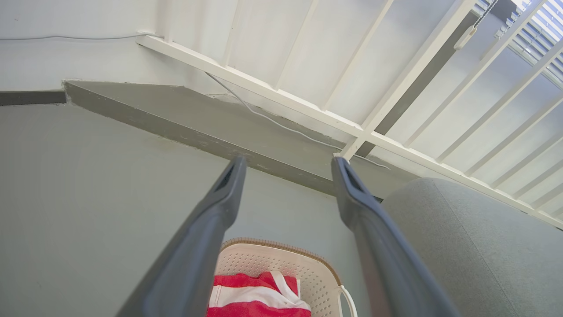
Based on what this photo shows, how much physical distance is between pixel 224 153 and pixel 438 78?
963 mm

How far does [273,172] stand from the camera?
81.6 centimetres

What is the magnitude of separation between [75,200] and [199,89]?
0.60m

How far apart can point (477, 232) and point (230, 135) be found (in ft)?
2.46

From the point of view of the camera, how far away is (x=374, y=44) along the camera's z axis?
888 mm

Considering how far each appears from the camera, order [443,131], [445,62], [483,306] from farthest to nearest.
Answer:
[443,131]
[445,62]
[483,306]

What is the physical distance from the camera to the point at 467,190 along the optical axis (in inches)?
23.66

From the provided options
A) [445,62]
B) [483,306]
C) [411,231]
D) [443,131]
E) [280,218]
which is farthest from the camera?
[443,131]

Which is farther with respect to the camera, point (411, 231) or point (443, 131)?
point (443, 131)

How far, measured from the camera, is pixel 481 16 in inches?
27.31

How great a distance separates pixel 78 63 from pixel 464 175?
1565 millimetres

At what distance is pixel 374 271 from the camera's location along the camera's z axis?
0.06 metres

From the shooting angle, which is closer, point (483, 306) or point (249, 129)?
point (483, 306)

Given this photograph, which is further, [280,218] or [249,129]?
[249,129]

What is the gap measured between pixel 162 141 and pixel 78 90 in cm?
29.7

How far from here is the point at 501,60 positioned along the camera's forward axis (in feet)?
2.82

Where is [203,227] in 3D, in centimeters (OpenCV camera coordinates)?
(-2.6, 2.6, 7.1)

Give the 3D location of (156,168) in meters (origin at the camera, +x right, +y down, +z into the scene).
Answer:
(-0.377, 0.053, 0.638)

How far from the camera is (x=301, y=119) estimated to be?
109.5cm

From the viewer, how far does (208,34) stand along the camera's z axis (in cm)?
81.1

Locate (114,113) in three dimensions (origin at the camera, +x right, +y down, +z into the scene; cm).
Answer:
(-55.3, -12.3, 69.0)

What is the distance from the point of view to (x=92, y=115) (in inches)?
26.67

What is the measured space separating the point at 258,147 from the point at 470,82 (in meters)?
0.79
